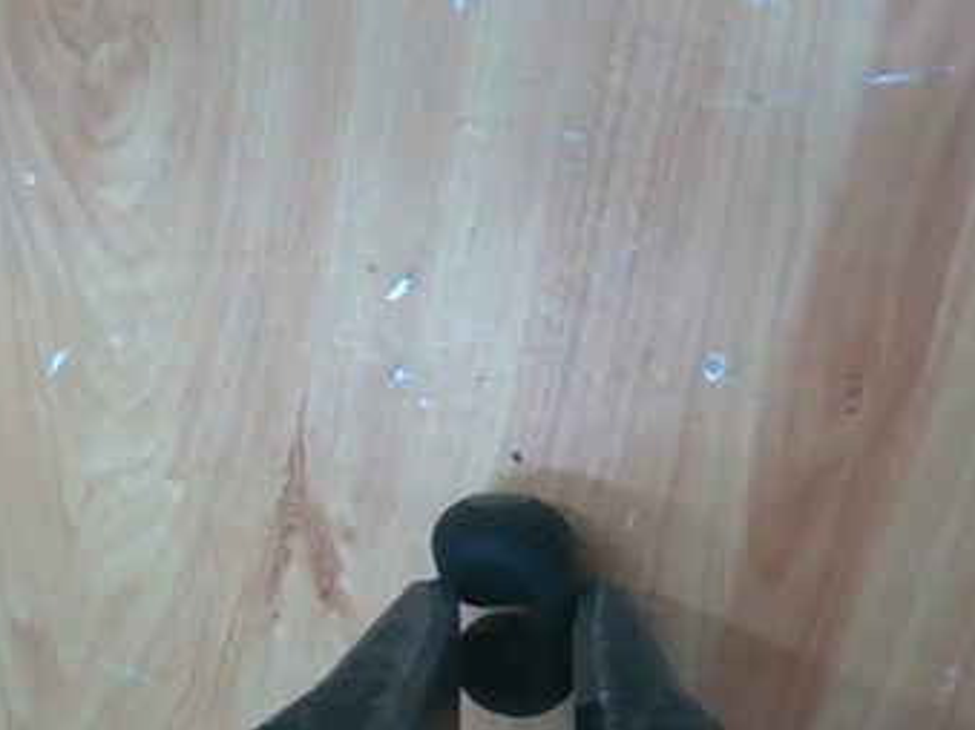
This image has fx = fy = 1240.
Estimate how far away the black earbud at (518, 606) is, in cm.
15.1
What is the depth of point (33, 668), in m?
0.19
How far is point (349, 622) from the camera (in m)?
0.17
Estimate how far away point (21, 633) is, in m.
0.19
